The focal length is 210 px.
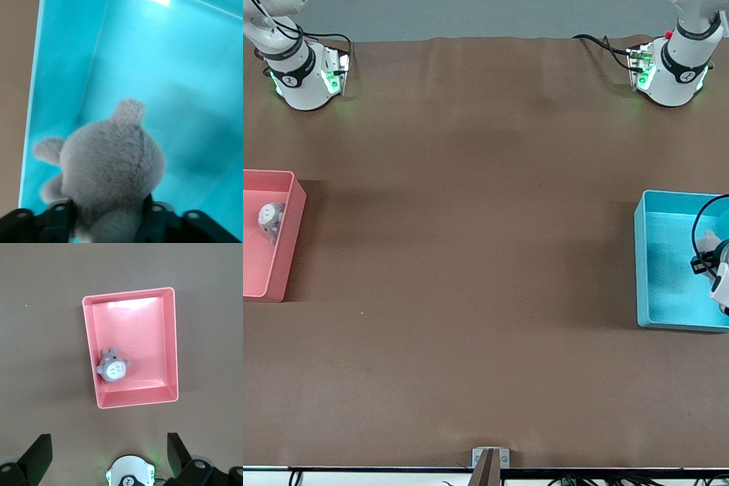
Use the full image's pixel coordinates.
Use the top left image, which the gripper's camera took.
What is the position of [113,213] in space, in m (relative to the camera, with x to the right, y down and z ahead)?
(-0.004, 0.053, 0.119)

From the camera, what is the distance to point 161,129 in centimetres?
27.3

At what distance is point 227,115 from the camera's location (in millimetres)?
238

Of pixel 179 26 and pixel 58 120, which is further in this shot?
pixel 58 120

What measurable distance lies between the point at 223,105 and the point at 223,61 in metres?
0.050

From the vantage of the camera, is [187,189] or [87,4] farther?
[187,189]

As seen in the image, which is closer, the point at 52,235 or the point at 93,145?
the point at 52,235

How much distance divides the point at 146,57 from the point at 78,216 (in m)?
0.182

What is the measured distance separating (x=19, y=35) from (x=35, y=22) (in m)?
0.033

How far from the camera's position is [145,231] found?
0.089 meters

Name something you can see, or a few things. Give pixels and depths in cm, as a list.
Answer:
- small grey plush toy (109,173): 12.7 cm

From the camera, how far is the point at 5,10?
0.267m

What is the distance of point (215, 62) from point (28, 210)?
0.216 metres

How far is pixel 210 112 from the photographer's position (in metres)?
0.243

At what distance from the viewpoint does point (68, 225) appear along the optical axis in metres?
0.096

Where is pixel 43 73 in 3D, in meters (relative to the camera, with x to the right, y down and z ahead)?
(-0.069, -0.042, 0.184)

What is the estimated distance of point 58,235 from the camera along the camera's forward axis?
87mm

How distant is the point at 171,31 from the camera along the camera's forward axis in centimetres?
21.8
